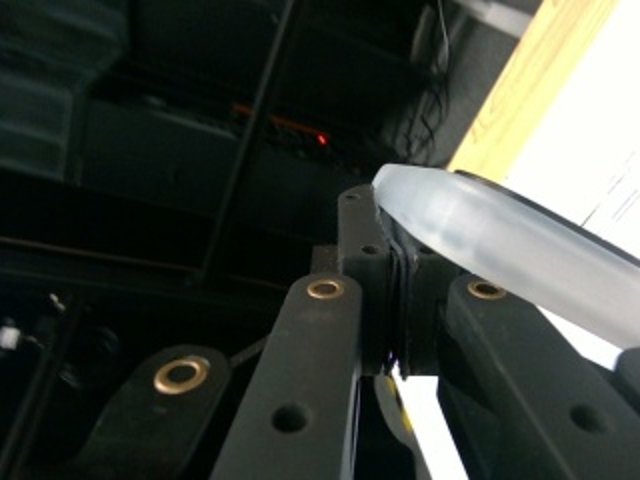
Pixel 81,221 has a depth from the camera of 103.2 cm.
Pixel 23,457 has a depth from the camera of 80.6 cm.
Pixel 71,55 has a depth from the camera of 159.9 cm.
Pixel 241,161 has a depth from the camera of 97.5 cm.
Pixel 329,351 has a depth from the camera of 6.4 cm.
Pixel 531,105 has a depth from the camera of 31.3 cm.
